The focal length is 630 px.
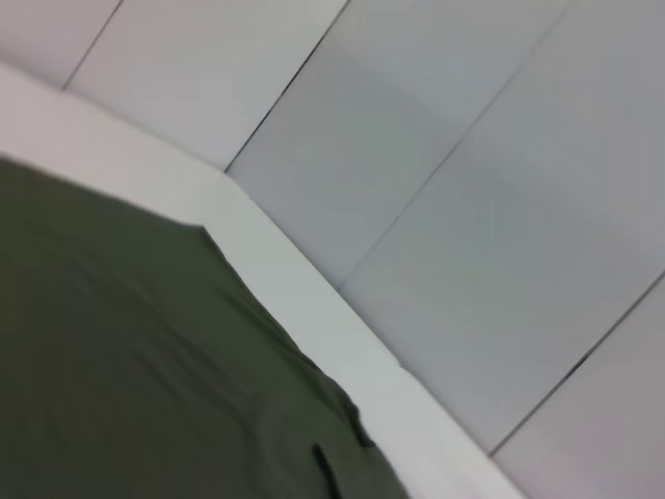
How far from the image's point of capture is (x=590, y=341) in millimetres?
897

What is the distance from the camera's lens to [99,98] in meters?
1.074

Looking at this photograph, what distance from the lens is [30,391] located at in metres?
0.375

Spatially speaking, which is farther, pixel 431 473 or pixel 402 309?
pixel 402 309

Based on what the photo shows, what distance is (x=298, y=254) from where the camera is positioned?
1.175 metres

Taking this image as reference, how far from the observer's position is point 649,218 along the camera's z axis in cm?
89.6

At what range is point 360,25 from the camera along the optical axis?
1.268 m

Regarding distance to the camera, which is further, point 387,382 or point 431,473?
point 387,382

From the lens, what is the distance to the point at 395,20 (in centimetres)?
122.8

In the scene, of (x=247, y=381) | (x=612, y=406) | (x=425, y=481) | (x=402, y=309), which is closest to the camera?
(x=247, y=381)

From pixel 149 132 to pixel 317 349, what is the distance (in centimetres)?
59.2

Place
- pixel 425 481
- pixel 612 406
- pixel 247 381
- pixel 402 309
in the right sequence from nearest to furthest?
pixel 247 381 → pixel 425 481 → pixel 612 406 → pixel 402 309

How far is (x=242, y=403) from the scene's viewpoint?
539mm

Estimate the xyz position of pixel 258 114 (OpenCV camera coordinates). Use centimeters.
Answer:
(-13.8, -28.8, 130.3)

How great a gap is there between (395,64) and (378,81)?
4.3 cm

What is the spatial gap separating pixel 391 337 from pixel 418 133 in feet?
1.200

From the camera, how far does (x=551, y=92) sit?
3.354ft

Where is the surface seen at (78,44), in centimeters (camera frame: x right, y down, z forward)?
(-38.7, -33.0, 100.2)

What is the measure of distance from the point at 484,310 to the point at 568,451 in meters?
0.230

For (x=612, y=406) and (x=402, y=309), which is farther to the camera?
(x=402, y=309)

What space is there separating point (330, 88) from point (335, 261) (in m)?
0.358

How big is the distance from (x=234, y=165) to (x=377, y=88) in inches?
13.71

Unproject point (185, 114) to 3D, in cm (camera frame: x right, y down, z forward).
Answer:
(-26.4, -26.4, 119.7)
